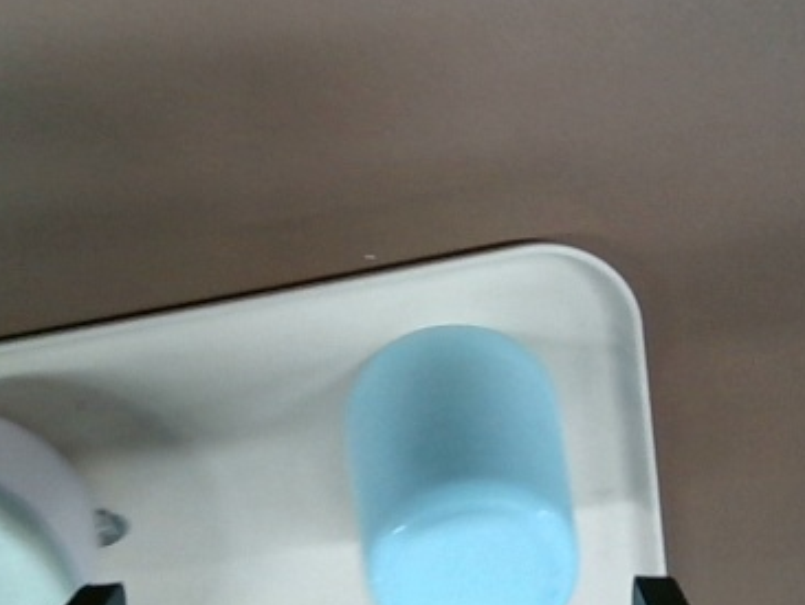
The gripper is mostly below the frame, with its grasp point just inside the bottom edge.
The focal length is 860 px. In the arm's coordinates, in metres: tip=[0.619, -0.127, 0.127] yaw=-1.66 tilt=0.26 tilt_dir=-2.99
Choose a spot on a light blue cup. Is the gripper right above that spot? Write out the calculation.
Light blue cup: at (458, 467)
Going straight down, the gripper lands at: (382, 331)
Error right in the picture ≈ 0.020 m
Error up in the picture ≈ -0.006 m
Picture right, in the arm's axes = (cos(yaw), sin(yaw)) = (cos(-1.66), sin(-1.66)) = (-0.089, -0.996)
Picture up, in the arm's axes = (-sin(yaw), cos(yaw)) = (0.996, -0.089)
Move = error right × picture right + error up × picture up = 0.020 × (-0.089, -0.996) + (-0.006) × (0.996, -0.089) = (-0.008, -0.019) m
Target = tip + move = (0.619, -0.127) + (-0.008, -0.019) = (0.611, -0.146) m
Distance to move = √((-0.008)² + (-0.019)²) = 0.021 m
Lined up (within 0.02 m)? 0.021 ≥ 0.02, so no
